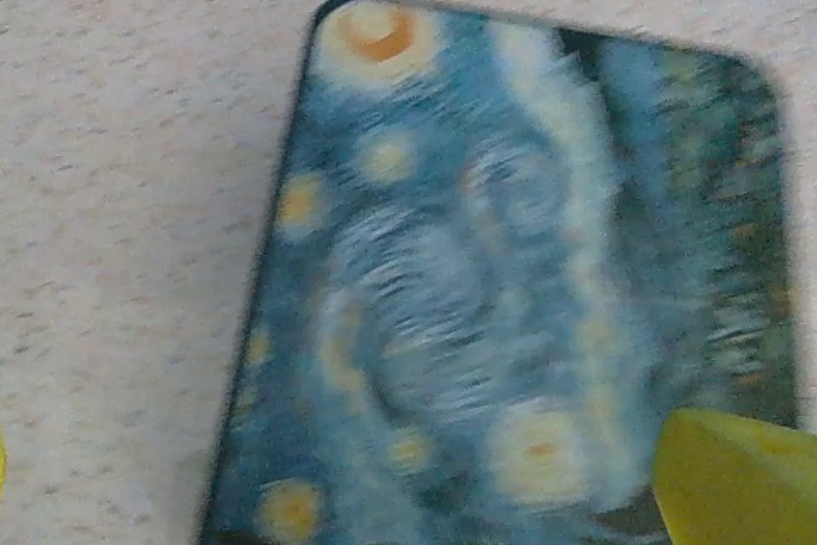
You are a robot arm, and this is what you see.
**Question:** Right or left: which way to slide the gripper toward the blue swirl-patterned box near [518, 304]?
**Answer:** right

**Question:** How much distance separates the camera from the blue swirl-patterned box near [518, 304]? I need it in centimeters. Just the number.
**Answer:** 15.3

